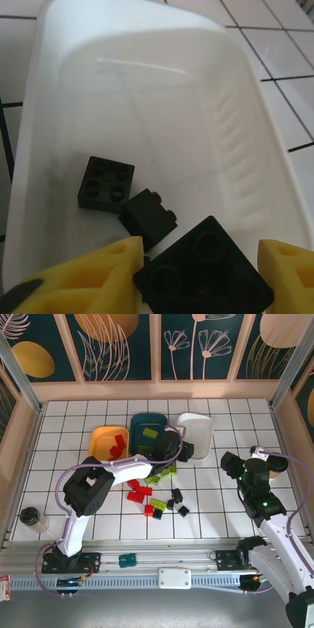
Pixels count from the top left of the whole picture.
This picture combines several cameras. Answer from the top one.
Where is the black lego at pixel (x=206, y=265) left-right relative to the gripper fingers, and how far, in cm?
0.2 cm to the right

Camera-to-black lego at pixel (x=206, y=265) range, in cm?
7.9 cm

